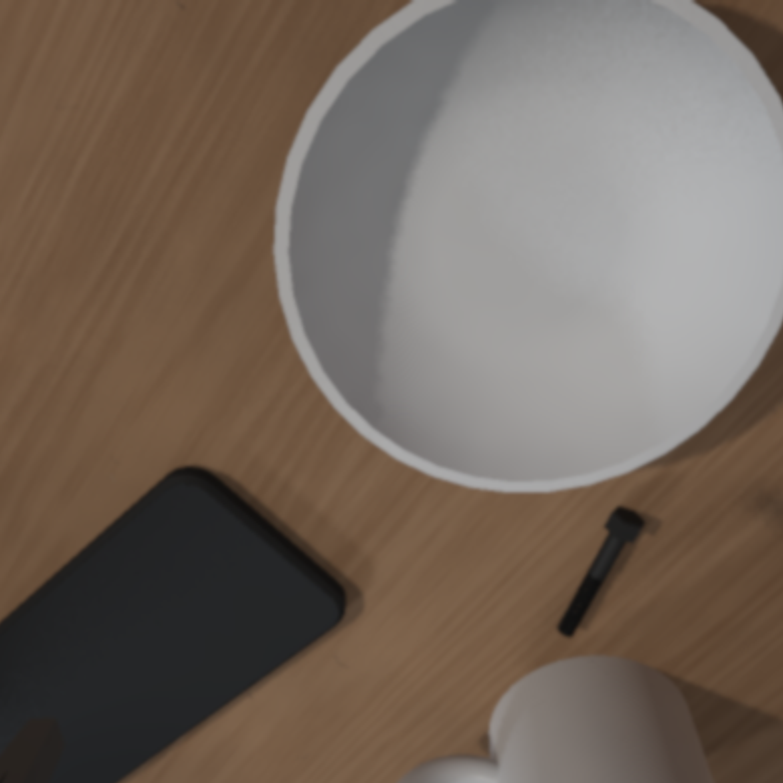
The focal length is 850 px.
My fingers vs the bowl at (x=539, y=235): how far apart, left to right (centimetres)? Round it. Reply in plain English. To line the gripper up with the bowl at (x=539, y=235), it needs to move 3 centimetres to the right.
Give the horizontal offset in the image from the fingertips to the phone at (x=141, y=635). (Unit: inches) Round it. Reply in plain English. Lining my fingers up with the phone at (x=141, y=635) takes a sideways move of 3 inches to the left.
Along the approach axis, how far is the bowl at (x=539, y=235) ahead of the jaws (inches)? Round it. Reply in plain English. Along the gripper's pointing direction, the bowl at (x=539, y=235) lies ahead of the fingertips by 5 inches.
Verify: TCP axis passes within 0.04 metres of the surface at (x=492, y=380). Yes.
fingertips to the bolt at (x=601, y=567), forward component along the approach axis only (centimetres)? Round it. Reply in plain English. The approach-axis offset between the TCP and the bolt at (x=601, y=567) is 13 centimetres.
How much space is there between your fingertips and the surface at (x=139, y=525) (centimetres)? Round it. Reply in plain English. Straight-line range from the fingertips to the surface at (x=139, y=525): 17 centimetres.
